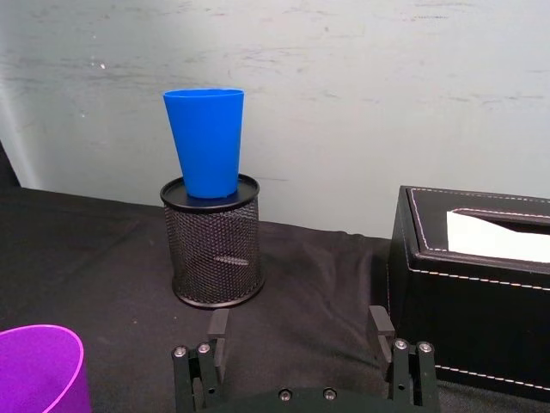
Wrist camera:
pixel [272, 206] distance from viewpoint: 784 millimeters.
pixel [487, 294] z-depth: 190 millimeters.
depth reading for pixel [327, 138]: 684 millimeters.
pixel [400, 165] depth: 667 millimeters.
